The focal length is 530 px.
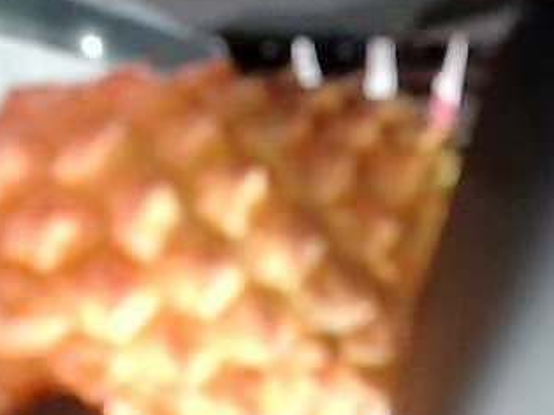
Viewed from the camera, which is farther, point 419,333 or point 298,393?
point 298,393

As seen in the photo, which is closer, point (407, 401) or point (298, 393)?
point (407, 401)

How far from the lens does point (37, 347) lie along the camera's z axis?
0.111 metres

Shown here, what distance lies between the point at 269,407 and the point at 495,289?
6.5 centimetres

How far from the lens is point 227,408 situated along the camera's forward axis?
112mm

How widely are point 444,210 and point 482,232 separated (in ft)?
0.037

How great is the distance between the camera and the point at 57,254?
4.29 inches

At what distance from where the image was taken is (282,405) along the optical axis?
0.362 ft

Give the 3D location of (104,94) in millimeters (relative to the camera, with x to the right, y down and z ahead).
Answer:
(-35, -24, 122)

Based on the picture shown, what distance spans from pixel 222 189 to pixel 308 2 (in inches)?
1.89

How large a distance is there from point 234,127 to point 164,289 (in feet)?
0.112

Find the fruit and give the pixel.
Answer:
[162,273]

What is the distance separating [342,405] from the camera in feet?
0.357

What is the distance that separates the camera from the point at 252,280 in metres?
0.106

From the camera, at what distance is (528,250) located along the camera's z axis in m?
0.054

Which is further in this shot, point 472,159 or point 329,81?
point 329,81

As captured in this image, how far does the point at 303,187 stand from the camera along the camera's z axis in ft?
0.352

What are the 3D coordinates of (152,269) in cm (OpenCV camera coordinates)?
(-2.3, 1.2, 10.7)
